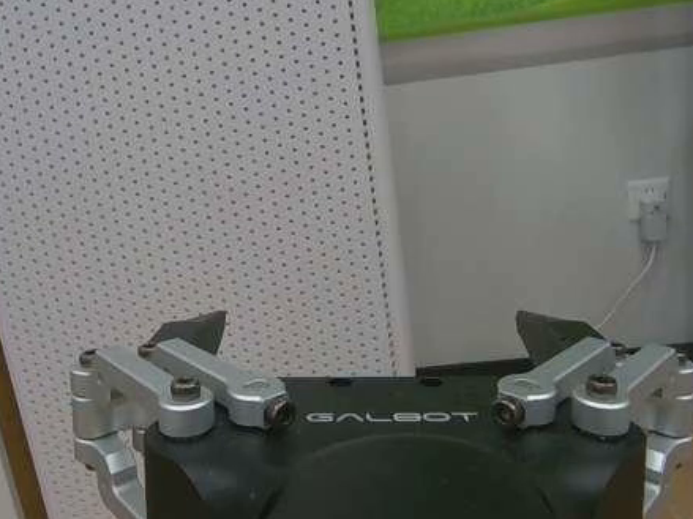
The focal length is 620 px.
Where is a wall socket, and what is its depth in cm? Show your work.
Position in the image: (641, 191)
Edges: (627, 198), (668, 198)
Span in the image = 668 - 627 = 41 px
Actual span ≈ 8.0 cm
Depth = focal length * actual span / span in the image = 620 * 8.0 / 41 = 121.0 cm
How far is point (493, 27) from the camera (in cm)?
121.0
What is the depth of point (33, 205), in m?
0.787
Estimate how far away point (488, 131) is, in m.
1.256
